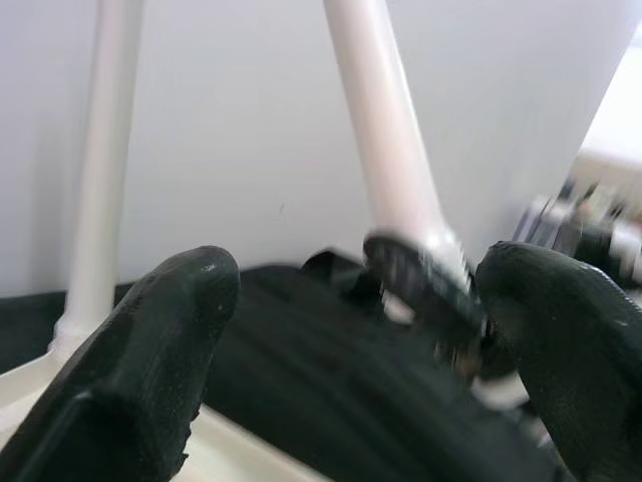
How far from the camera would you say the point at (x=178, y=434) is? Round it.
7 centimetres.
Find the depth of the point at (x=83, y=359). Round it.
6 centimetres.
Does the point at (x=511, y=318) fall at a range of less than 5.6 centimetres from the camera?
No.
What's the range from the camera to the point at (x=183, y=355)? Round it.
7 centimetres.
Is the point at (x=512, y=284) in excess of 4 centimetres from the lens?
Yes.
